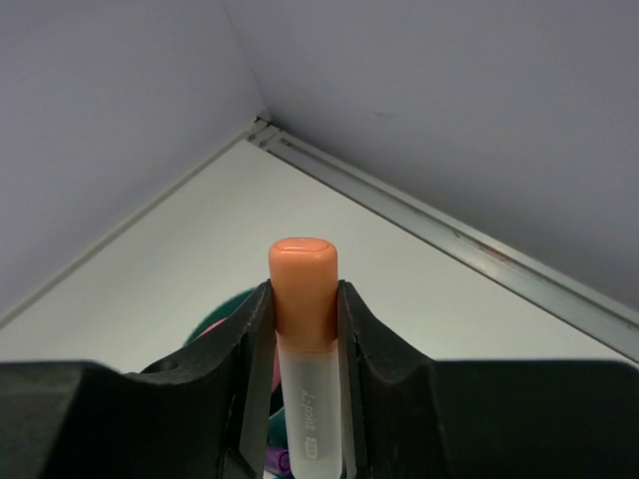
1. Along the viewing direction, how far away is the orange-capped marker located at (x=303, y=271)?
134 mm.
2. The point at (x=319, y=327) is how far from the camera?
142 mm.
3. Tell which is farther away: the point at (x=348, y=163) or the point at (x=611, y=247).
The point at (x=348, y=163).
4. Which one is closer up, the point at (x=341, y=194) or the point at (x=214, y=168)?
The point at (x=341, y=194).
5. Distance of the orange-capped marker located at (x=303, y=271) relative to the point at (x=214, y=168)?
464 mm.
6. From this vantage point, how far off is the point at (x=239, y=234)?
467 mm.
7. I'd like to know the distance between the point at (x=239, y=234) and the point at (x=348, y=163).
185 mm.
